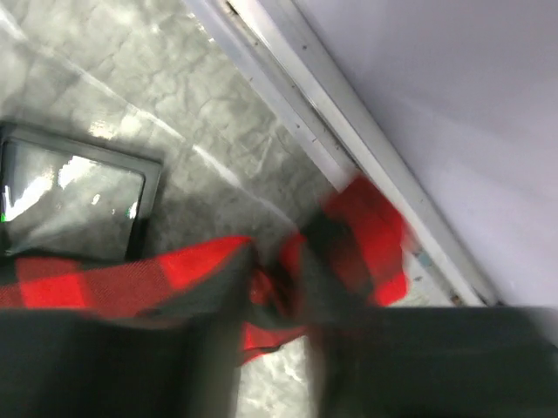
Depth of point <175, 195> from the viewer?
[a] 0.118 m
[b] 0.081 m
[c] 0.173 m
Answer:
[c]
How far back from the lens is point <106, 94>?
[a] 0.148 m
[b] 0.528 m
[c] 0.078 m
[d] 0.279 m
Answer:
[a]
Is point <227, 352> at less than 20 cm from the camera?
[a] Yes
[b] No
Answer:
[a]
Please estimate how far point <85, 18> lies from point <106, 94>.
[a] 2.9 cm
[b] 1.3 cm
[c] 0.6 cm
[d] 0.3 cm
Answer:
[a]
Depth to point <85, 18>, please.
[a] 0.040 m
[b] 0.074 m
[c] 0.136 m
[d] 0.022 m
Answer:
[c]
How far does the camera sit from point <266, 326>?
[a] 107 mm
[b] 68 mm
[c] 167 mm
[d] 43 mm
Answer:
[c]
